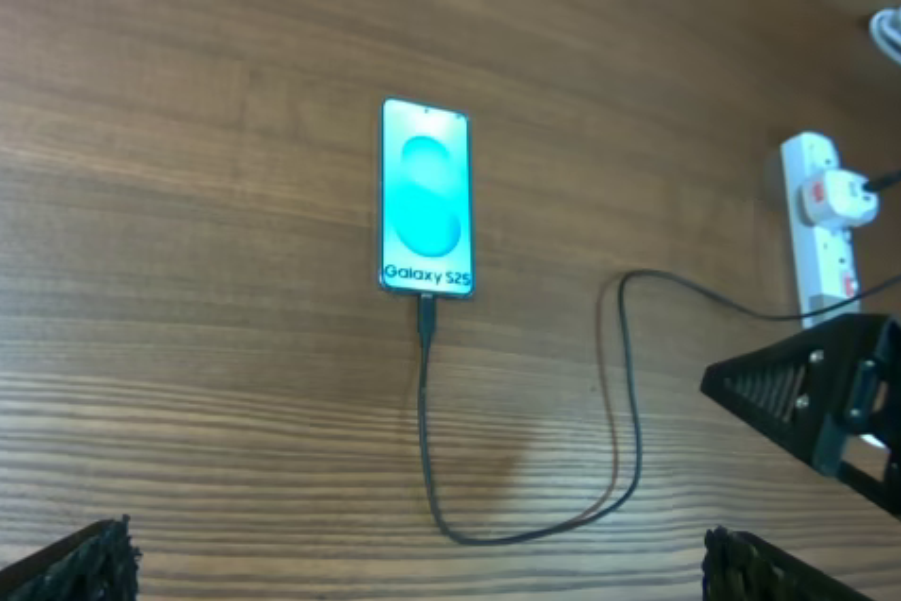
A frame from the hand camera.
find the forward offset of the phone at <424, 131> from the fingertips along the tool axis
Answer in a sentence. The approach-axis offset between the TCP and the phone at <424, 131> is 403 millimetres.
